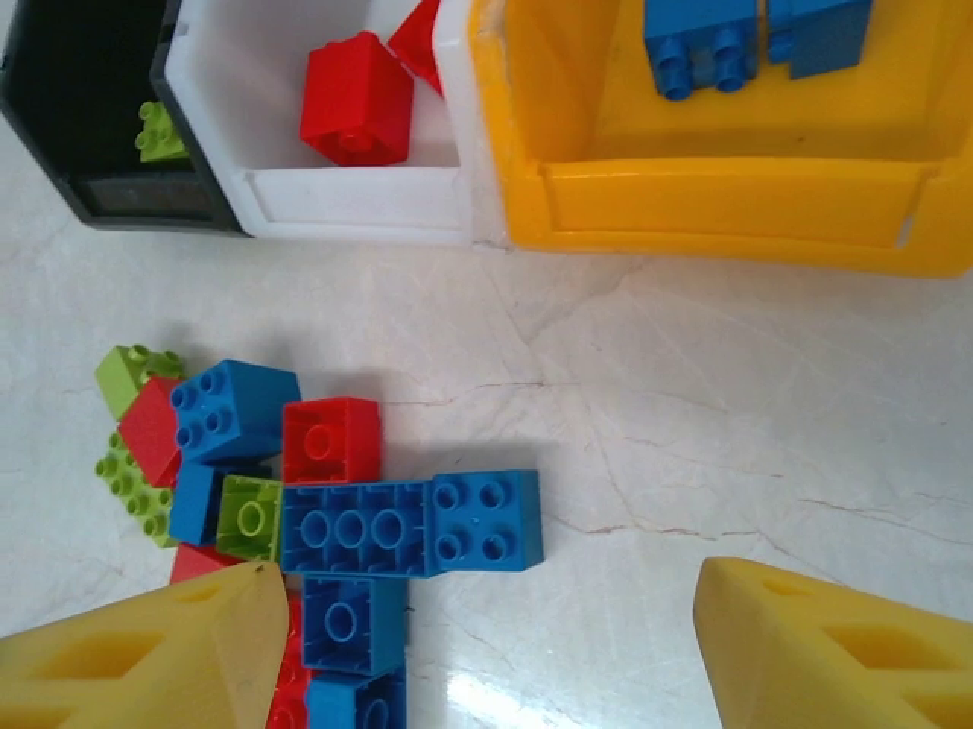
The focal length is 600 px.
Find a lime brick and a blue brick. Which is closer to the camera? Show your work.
Lime brick: at (126, 368), depth ~ 26.7 cm
Blue brick: at (231, 406), depth ~ 22.4 cm
Comparison: 22.4 < 26.7
Answer: blue brick
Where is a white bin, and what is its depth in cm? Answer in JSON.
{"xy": [237, 56], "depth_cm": 21.8}
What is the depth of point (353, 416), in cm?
22.1
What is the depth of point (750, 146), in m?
0.19
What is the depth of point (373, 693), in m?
0.20
